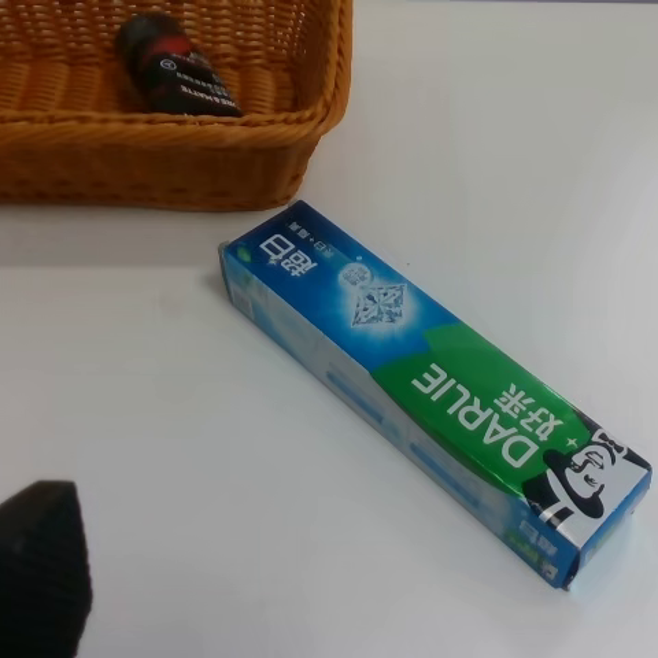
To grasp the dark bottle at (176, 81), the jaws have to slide left.
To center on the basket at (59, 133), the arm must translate left.
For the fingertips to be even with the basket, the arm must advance 327 mm.
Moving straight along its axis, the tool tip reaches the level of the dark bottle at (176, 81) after 404 mm.
